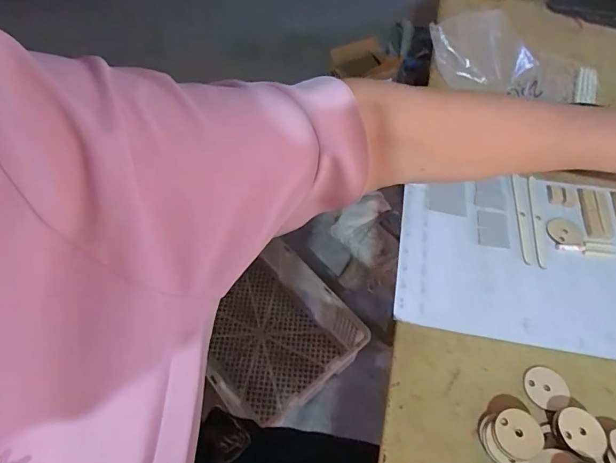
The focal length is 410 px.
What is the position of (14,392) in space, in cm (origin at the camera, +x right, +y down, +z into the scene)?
(-13.5, 7.4, 18.8)

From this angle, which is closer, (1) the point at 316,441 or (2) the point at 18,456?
(2) the point at 18,456

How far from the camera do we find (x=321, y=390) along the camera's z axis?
1057 mm

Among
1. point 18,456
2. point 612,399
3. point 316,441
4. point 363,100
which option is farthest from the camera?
point 316,441

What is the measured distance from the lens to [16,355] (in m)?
0.186

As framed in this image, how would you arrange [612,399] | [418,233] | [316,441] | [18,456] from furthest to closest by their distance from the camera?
[316,441] → [418,233] → [612,399] → [18,456]

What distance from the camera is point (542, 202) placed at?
1.471ft

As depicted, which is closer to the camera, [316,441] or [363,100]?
[363,100]

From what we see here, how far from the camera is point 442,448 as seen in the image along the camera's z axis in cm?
31.2

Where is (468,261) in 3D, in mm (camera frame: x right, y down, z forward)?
(161, 30, 411)

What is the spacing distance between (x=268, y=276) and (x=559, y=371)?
0.932 m

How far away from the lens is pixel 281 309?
1.179m

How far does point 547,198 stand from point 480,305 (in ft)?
0.541

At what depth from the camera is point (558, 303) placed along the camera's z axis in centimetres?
38.2

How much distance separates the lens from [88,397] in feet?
0.691

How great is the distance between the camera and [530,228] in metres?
0.432

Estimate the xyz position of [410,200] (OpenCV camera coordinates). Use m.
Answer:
(0.112, -0.033, 0.447)

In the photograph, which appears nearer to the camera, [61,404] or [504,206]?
[61,404]

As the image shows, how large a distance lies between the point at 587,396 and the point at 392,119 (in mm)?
272

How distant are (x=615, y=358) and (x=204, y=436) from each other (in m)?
0.412

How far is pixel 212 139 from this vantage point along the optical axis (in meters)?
0.222

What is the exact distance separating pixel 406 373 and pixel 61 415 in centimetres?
25.1

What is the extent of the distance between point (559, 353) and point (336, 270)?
96.2 centimetres
